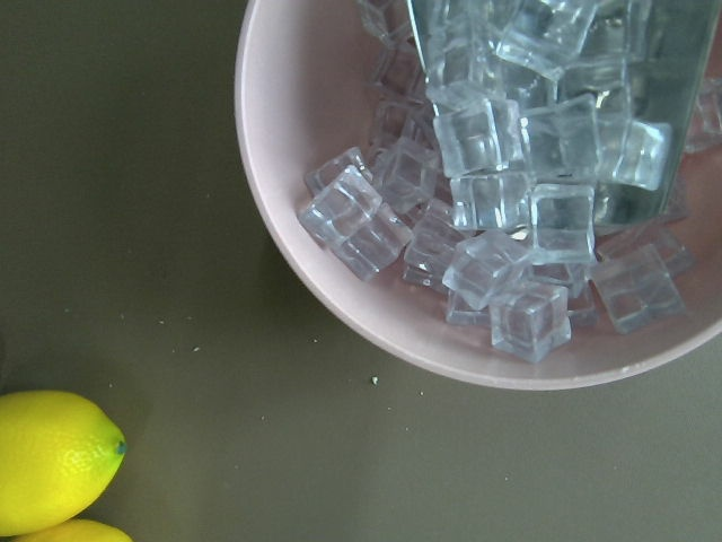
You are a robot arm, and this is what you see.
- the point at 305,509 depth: 29.4 centimeters
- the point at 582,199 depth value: 18.3 centimeters
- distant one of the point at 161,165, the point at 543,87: the point at 161,165
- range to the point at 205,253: 29.1 centimeters
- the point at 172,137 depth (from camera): 28.9 centimeters
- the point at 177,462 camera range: 30.0 centimeters
